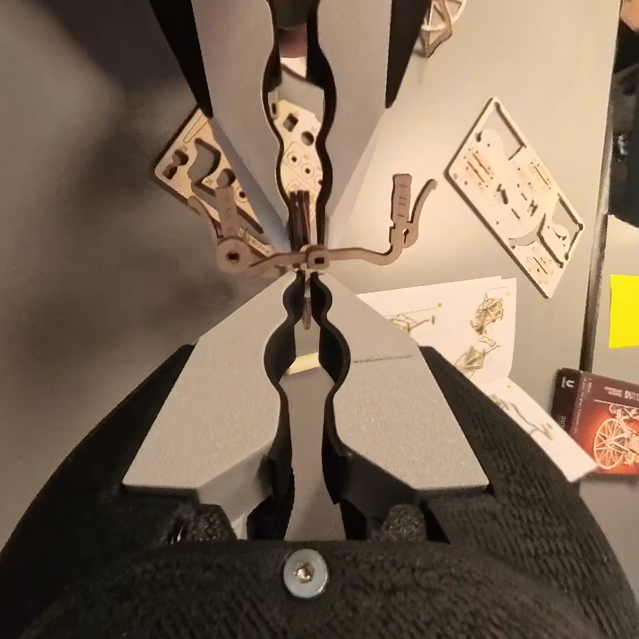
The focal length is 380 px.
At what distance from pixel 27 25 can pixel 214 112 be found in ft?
0.430

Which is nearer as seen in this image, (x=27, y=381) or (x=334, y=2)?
(x=334, y=2)

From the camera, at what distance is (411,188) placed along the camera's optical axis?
0.285 m

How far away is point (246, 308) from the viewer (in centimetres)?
11.0

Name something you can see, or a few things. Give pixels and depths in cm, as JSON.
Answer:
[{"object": "handlebar", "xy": [366, 255], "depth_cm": 13.2}, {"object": "stem", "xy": [299, 216], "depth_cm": 15.5}]

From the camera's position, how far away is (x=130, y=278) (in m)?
0.201

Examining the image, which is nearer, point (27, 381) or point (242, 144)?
point (242, 144)

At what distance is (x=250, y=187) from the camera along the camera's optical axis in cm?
14.4

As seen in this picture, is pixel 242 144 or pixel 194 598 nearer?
pixel 194 598

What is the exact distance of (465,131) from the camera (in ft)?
1.012

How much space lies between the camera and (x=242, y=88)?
127mm

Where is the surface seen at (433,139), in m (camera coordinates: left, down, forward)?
(-0.087, -0.140, 0.293)

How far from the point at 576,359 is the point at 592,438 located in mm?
76

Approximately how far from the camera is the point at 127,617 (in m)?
0.047

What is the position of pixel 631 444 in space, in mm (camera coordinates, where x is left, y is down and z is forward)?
(-321, 128, 409)

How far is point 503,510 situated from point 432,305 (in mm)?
228

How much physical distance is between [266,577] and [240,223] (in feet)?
0.661

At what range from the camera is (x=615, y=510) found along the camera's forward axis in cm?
43.8
